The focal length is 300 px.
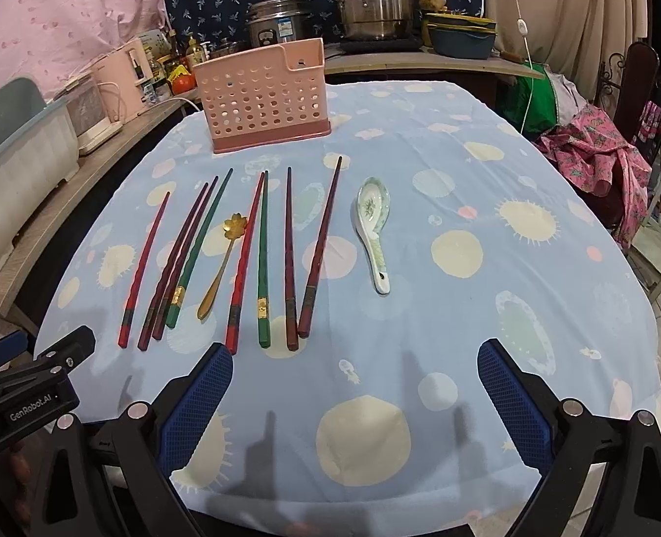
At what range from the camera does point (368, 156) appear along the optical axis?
0.351m

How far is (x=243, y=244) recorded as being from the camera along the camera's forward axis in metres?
0.280

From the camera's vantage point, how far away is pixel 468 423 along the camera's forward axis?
0.480 ft

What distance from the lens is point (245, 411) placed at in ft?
0.566

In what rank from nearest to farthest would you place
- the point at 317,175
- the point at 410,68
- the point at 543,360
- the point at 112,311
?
1. the point at 543,360
2. the point at 112,311
3. the point at 317,175
4. the point at 410,68

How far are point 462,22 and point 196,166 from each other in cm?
82.3

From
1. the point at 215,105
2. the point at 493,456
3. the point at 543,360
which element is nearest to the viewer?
the point at 493,456

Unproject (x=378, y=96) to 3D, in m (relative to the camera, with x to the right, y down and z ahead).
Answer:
(0.089, -0.338, 0.523)

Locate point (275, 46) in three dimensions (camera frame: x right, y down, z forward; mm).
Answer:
(-78, -285, 312)

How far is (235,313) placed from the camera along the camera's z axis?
221 mm

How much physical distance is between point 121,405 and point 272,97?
0.398 m

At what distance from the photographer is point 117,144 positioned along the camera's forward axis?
1.690ft

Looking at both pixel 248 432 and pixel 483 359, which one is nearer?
pixel 483 359

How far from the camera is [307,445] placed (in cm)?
15.4

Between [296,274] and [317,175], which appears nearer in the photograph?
[296,274]

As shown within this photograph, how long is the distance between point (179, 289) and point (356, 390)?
0.176 meters

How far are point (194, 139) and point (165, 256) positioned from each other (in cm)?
31.3

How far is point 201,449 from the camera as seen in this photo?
6.14 inches

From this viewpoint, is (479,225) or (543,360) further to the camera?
(479,225)

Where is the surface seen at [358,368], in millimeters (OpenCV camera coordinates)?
(17, 63, 183)

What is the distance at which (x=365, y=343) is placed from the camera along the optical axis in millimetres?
195

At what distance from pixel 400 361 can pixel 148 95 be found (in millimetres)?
1098

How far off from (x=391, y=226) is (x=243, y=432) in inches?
8.03
